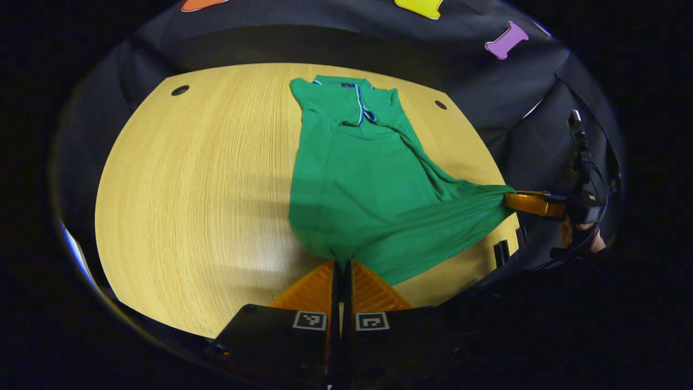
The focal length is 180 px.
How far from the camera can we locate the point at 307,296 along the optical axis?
0.089m

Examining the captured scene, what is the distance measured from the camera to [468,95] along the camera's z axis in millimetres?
433

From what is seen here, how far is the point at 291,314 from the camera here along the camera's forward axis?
6.5 centimetres

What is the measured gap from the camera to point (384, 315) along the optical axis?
65 millimetres

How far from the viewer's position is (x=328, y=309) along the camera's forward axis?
0.254 ft

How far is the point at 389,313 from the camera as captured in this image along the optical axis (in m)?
0.066

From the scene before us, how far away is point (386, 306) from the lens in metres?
0.079

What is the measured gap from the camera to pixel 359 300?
0.087m

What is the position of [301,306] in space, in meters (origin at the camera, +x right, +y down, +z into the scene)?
(-0.024, 0.072, 0.078)

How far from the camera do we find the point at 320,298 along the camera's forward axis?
88 mm

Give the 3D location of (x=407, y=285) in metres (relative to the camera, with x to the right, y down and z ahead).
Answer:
(0.101, 0.161, 0.228)
